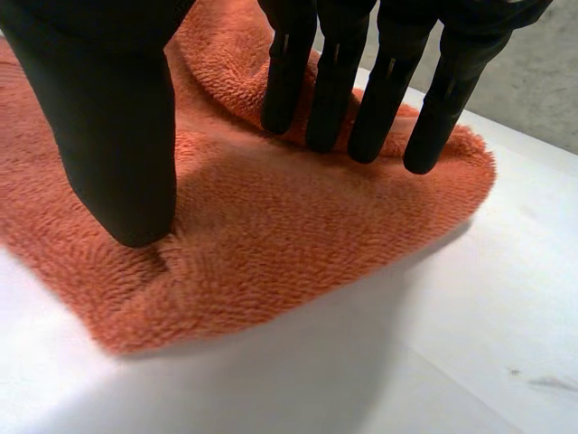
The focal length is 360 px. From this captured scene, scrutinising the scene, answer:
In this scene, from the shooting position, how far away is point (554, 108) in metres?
0.507

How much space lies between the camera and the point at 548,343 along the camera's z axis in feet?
0.489

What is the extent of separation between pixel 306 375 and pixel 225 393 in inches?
1.02

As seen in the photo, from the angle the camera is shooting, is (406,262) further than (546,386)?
Yes

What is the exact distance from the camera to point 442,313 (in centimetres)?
14.9

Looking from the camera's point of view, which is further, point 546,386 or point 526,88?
point 526,88

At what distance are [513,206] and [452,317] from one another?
0.522ft

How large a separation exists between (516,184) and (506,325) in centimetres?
19.8

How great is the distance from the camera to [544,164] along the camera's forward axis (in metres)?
0.398

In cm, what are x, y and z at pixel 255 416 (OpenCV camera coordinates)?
(-0.9, 5.7, 9.9)

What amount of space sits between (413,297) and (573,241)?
16.2cm

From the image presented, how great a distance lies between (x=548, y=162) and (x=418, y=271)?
358mm

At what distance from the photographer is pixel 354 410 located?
0.349 feet

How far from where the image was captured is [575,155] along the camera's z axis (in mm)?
505

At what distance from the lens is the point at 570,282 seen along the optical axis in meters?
0.193

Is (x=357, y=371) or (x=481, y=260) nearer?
(x=357, y=371)

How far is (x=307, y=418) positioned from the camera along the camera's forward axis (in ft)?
0.334

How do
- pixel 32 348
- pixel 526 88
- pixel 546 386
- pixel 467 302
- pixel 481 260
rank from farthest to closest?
1. pixel 526 88
2. pixel 481 260
3. pixel 467 302
4. pixel 546 386
5. pixel 32 348

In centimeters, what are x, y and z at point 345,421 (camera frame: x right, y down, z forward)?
(1.7, 6.1, 10.3)

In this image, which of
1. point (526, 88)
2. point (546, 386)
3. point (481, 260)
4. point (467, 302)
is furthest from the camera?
point (526, 88)

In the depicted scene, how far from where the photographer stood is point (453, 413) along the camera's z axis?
0.368ft

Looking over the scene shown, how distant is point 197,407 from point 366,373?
0.054m

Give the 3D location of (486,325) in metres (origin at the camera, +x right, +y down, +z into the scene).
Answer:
(0.085, 0.047, 0.149)
